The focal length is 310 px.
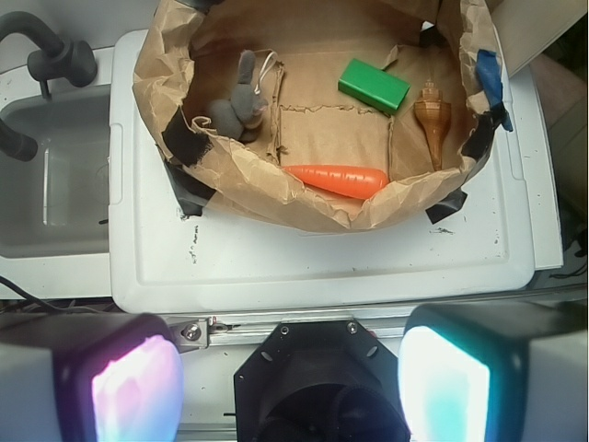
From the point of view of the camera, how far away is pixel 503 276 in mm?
277

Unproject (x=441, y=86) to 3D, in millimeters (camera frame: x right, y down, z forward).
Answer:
(155, -134, 282)

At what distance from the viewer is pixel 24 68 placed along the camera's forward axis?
326 millimetres

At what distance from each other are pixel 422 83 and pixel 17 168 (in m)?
0.46

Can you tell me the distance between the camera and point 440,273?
280 mm

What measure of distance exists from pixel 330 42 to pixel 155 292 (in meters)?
0.30

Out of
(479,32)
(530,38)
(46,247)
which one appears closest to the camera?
(479,32)

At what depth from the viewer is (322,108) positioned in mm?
295

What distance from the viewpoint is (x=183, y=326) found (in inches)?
11.03

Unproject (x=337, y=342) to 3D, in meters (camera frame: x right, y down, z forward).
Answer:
(0.050, 0.101, 0.261)

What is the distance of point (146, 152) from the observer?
30.2 centimetres

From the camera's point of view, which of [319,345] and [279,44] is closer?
[319,345]

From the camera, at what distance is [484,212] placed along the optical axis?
0.932 ft

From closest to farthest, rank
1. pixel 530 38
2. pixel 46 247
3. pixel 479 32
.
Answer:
pixel 479 32
pixel 530 38
pixel 46 247

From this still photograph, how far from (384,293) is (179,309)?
193 millimetres

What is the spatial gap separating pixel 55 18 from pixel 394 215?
37.8 centimetres

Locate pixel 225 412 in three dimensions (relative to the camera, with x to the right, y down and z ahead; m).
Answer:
(-0.052, 0.176, 0.277)

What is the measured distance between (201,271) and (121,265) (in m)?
0.08

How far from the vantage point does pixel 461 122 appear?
0.27 metres

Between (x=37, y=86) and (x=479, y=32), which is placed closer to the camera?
(x=479, y=32)

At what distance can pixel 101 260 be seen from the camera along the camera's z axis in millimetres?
300

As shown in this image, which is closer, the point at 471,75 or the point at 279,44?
the point at 471,75

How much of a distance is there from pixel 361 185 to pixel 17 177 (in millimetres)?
384
